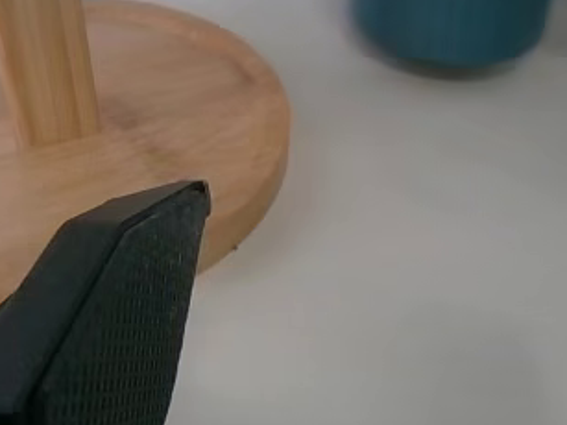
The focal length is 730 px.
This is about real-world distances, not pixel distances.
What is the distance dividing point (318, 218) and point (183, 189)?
10.2 centimetres

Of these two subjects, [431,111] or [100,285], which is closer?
[100,285]

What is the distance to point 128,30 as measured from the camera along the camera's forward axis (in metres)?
0.245

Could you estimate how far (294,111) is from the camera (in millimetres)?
234

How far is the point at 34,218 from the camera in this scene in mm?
187

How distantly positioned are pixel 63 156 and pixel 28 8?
4.2 centimetres

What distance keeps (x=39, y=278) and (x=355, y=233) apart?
0.424ft

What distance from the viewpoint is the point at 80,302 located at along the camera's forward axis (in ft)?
0.231

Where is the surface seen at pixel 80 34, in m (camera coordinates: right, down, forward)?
(-0.050, -0.044, 0.187)

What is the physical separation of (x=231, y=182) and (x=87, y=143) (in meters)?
0.042

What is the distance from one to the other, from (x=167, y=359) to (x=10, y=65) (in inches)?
4.70

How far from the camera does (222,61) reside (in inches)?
9.19

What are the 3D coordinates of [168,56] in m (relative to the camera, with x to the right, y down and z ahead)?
(-0.036, -0.050, 0.235)

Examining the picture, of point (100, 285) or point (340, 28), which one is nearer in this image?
point (100, 285)

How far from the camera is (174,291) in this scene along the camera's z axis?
9.4 centimetres

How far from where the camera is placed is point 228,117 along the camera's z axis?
0.214 meters

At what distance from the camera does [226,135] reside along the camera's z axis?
208 mm

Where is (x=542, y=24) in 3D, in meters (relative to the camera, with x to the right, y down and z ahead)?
(0.094, -0.068, 0.251)

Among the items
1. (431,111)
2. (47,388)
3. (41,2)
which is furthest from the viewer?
(431,111)

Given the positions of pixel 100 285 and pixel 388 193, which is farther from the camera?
pixel 388 193

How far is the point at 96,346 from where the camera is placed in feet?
0.236

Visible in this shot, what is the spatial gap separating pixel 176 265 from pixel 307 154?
129 millimetres

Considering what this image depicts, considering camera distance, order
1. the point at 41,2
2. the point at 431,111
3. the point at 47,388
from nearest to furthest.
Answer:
the point at 47,388, the point at 41,2, the point at 431,111
